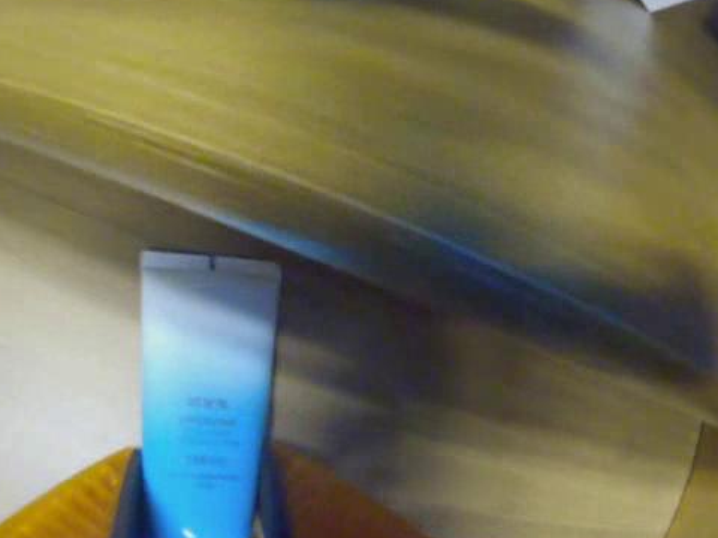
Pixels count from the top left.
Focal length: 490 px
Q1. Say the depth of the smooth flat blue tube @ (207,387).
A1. Around 11.0 centimeters.

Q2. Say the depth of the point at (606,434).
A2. Around 17.9 centimeters.

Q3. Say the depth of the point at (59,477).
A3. Around 11.6 centimeters.

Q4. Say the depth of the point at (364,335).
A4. Around 16.4 centimeters.

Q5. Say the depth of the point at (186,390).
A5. Around 10.9 centimeters.

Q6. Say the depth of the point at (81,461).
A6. Around 12.1 centimeters.

